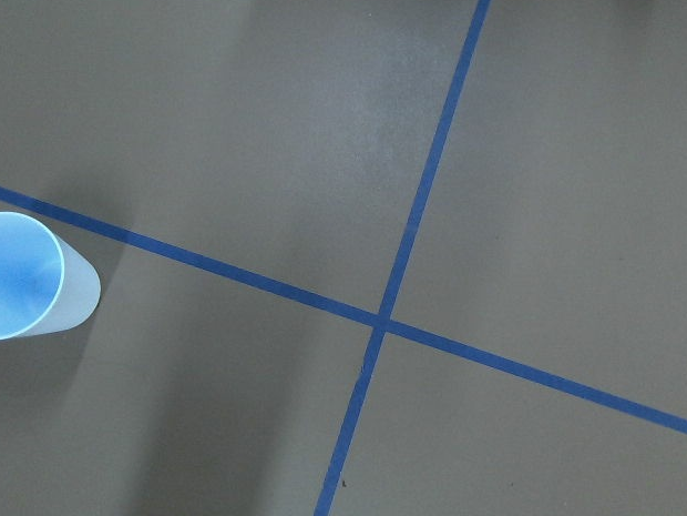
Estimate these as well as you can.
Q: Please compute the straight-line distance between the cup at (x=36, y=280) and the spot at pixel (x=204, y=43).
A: About 22.9 centimeters
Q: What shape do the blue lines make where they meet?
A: A cross
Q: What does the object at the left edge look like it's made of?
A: Smooth plastic, by the look of it
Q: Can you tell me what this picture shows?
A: A pale bluish-white cup lies on its side at the left of a plain grey surface marked with two crossing blue lines.
